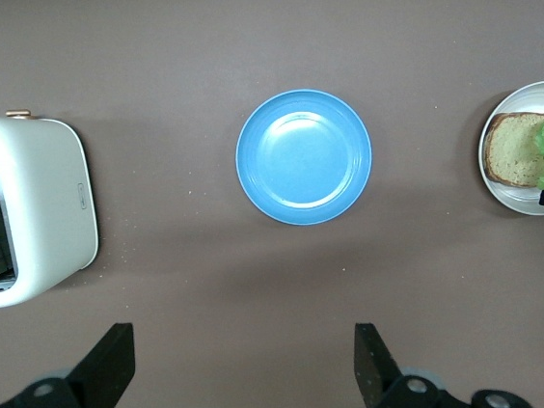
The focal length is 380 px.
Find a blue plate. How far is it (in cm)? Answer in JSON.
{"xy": [303, 149], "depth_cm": 56.1}
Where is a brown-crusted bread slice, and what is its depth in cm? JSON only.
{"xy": [513, 161], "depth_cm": 55.0}
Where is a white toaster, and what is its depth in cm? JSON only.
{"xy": [22, 171], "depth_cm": 42.0}
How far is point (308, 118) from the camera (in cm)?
55.3
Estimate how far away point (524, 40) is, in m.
0.549
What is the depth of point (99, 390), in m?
0.120
